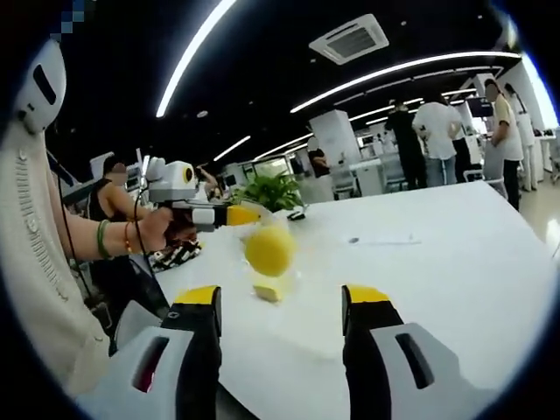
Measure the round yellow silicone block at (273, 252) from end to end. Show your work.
Actual size ≈ 7.1 cm
Edge pixels: (254, 233), (287, 266)
Size in the image = √((287 - 254)² + (266 - 233)²) = 47 px
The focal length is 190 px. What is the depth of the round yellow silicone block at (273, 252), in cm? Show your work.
Distance from the camera = focal length × actual size / size in the image = 190 × 7.1 / 47 = 28.7 cm
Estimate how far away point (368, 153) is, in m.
5.210
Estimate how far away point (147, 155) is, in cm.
353.0
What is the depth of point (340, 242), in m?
0.655
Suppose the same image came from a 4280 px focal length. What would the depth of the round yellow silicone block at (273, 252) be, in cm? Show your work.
Distance from the camera = focal length × actual size / size in the image = 4280 × 7.1 / 47 = 646.6 cm
